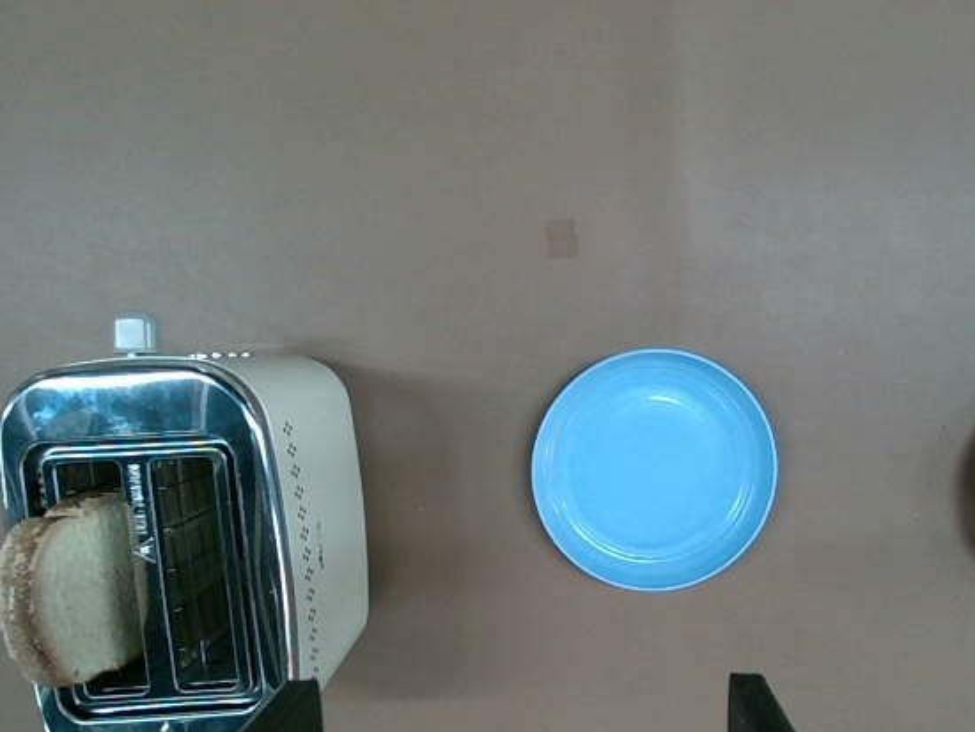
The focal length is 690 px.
If the arm reached for the image centre instead of the blue plate at (656, 447), which way would it be off from the blue plate at (656, 447), left or right?

Left

Which side of the toaster would you tap to send it toward the middle of the picture, left or right?

Left

If the gripper moved left, as seen from its wrist camera, would that carry it toward the toaster?

Yes

